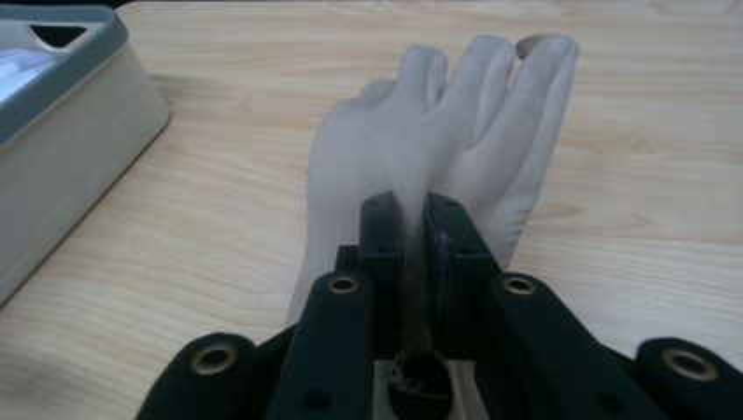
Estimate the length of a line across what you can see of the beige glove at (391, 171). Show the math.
Actual size ≈ 8.1 cm
Endpoints: (313, 152), (531, 206)
Apparent size = √((531 − 313)² + (206 − 152)²) = 225 px
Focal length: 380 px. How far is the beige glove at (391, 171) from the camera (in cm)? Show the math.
Distance = focal length × actual size / apparent size = 380 × 8.1 / 225 = 13.7 cm
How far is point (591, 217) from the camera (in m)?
0.215
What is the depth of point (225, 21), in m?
0.439
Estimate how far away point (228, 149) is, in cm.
30.0
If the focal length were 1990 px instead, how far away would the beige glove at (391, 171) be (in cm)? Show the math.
Distance = focal length × actual size / apparent size = 1990 × 8.1 / 225 = 71.6 cm
